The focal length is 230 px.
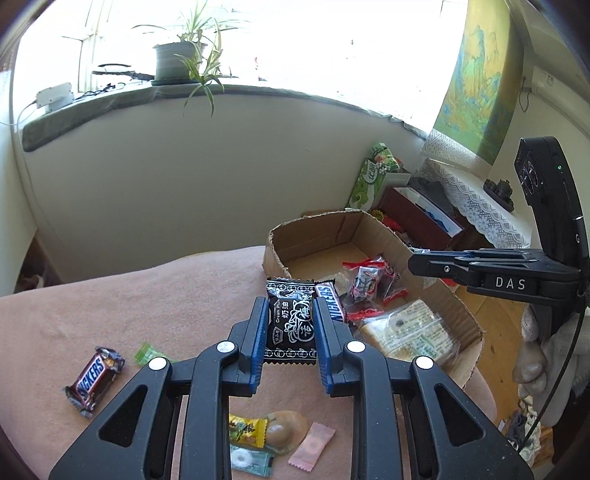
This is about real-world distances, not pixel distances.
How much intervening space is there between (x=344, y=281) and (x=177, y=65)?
1.915 ft

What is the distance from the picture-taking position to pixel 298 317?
10.8 cm

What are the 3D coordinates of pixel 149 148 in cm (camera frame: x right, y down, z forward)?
(-35.4, -24.1, 44.8)

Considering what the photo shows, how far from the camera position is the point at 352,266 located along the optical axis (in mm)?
279

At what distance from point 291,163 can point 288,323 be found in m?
0.656

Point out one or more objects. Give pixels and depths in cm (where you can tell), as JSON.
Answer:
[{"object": "cardboard box", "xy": [274, 243]}, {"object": "black plum-candy packet", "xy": [291, 325], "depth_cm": 10.5}, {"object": "potted plant", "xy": [177, 61]}]

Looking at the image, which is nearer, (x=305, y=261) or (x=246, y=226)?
(x=305, y=261)

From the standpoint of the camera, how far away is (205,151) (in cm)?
53.5

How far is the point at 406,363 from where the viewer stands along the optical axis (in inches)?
2.79

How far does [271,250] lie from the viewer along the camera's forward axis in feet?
0.751

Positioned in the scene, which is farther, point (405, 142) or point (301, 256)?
point (405, 142)

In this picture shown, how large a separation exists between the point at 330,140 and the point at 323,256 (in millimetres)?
524

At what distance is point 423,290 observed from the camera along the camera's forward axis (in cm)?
26.2

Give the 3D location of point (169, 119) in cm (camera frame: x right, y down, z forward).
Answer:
(-29.4, -30.4, 42.8)

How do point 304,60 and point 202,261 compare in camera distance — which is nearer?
point 202,261

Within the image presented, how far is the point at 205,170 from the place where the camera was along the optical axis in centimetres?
57.1

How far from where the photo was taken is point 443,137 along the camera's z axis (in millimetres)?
858

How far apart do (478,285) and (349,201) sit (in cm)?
87.6
